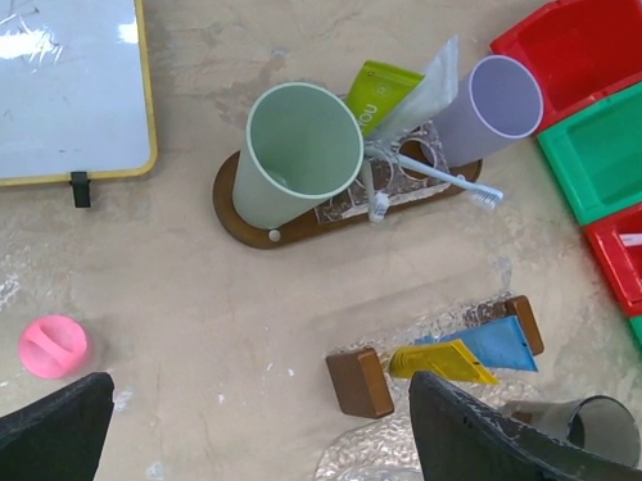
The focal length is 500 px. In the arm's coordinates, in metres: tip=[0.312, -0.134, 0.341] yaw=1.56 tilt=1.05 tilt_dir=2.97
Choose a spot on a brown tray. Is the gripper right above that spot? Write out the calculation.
Brown tray: pixel (304, 227)
Spot straight below the gripper: (180, 393)
Error right in the image ≈ 0.110 m
Error up in the image ≈ 0.156 m
Image right, in the arm's axes = (cos(yaw), sin(yaw)) = (cos(1.56), sin(1.56)) = (0.011, 1.000)
Image up, in the arm's axes = (-sin(yaw), cos(yaw)) = (-1.000, 0.011)
Move = error right × image right + error up × image up = 0.110 × (0.011, 1.000) + 0.156 × (-1.000, 0.011) = (-0.155, 0.112) m
Target = tip + move = (0.312, -0.134) + (-0.155, 0.112) = (0.157, -0.022) m
Distance to move = √((-0.155)² + 0.112²) = 0.191 m
Lined up (within 0.02 m)? 0.191 ≥ 0.02, so no
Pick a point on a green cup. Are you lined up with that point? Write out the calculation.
Green cup: pixel (302, 153)
Spot straight below the gripper: (180, 393)
Error right in the image ≈ 0.089 m
Error up in the image ≈ 0.202 m
Image right, in the arm's axes = (cos(yaw), sin(yaw)) = (cos(1.56), sin(1.56)) = (0.011, 1.000)
Image up, in the arm's axes = (-sin(yaw), cos(yaw)) = (-1.000, 0.011)
Move = error right × image right + error up × image up = 0.089 × (0.011, 1.000) + 0.202 × (-1.000, 0.011) = (-0.201, 0.091) m
Target = tip + move = (0.312, -0.134) + (-0.201, 0.091) = (0.111, -0.043) m
Distance to move = √((-0.201)² + 0.091²) = 0.221 m
Lined up (within 0.02 m)? 0.221 ≥ 0.02, so no
